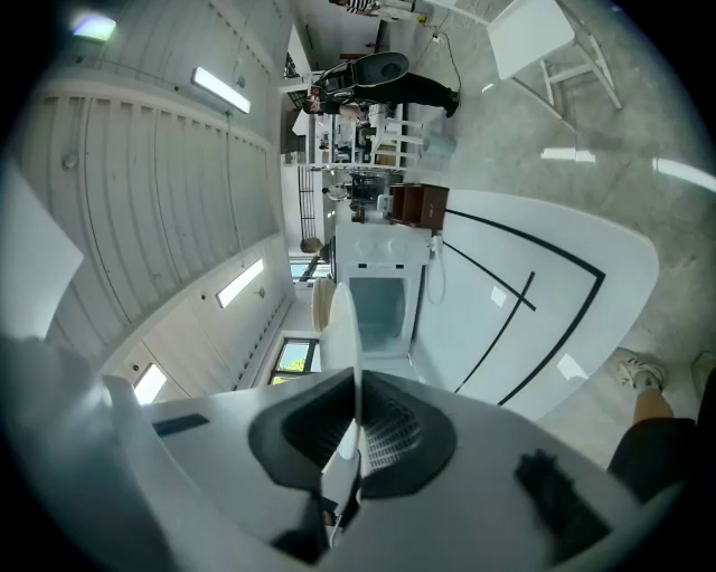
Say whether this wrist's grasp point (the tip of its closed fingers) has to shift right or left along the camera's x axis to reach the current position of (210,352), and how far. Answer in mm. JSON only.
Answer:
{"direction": "left", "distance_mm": 1904}

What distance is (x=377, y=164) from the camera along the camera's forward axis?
2.814 meters

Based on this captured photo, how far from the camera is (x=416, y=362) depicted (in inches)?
19.96

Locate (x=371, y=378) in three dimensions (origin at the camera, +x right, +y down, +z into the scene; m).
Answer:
(0.007, 0.055, 0.092)

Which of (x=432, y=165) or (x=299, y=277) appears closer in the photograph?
(x=432, y=165)

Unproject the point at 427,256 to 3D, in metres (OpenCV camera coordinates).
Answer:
(0.175, -0.074, 0.415)

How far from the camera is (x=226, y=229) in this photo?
2029 mm

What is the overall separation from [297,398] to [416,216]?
0.432m

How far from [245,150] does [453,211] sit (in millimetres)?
3559

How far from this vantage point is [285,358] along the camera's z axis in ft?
10.187

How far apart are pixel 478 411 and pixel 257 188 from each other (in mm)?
3841

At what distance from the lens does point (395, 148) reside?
8.388 feet

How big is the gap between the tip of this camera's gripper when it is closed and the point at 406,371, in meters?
0.467

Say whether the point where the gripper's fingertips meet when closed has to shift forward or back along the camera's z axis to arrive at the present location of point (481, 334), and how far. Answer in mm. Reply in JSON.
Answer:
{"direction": "forward", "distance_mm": 136}

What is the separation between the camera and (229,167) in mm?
1859

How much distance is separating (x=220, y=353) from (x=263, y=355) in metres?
0.888

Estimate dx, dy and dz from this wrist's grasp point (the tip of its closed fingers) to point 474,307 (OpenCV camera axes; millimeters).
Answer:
(211, -13, 159)

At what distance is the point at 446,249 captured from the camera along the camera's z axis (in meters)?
0.359

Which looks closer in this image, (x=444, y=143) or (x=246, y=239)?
(x=444, y=143)

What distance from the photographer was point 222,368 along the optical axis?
182.1 cm

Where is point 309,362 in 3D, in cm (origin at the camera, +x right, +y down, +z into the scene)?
(-98.6, 151.5, 305.7)

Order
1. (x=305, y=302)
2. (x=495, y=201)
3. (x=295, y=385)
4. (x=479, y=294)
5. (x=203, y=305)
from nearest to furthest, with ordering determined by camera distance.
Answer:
1. (x=295, y=385)
2. (x=495, y=201)
3. (x=479, y=294)
4. (x=203, y=305)
5. (x=305, y=302)

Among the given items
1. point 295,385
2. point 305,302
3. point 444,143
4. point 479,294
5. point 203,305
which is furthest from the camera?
point 305,302

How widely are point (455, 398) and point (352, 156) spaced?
3.821 meters

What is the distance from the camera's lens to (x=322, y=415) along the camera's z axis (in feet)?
0.226

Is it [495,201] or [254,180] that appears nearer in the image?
[495,201]

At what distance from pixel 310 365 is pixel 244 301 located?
169.6 cm
